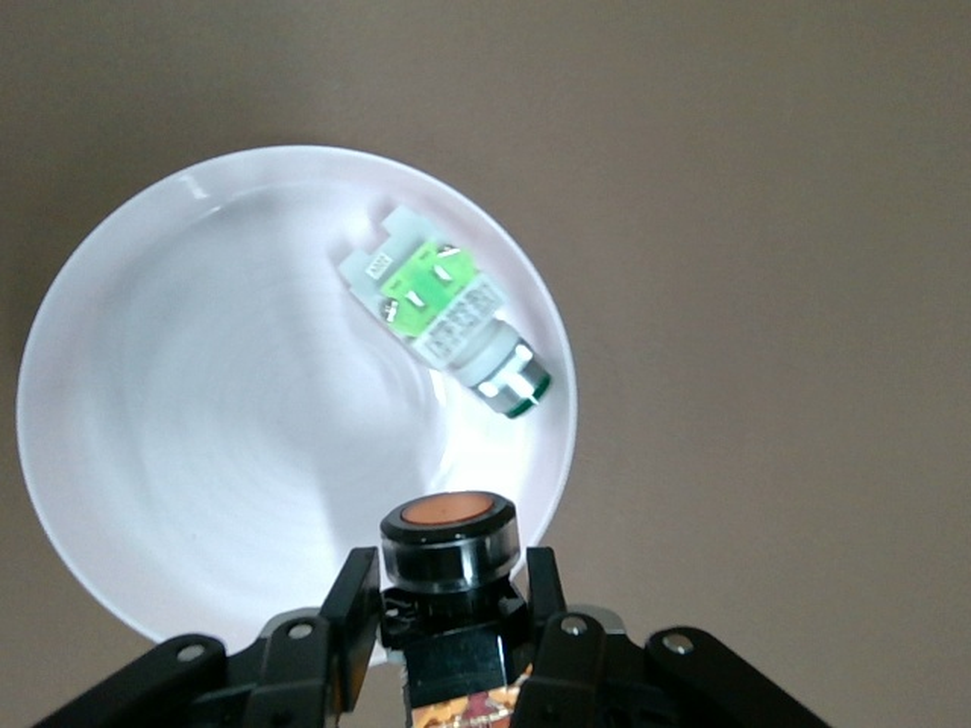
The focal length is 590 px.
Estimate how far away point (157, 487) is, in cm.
20.5
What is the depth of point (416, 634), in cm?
13.6
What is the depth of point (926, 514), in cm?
29.7
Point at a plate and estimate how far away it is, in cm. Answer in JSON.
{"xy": [223, 425], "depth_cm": 20.9}
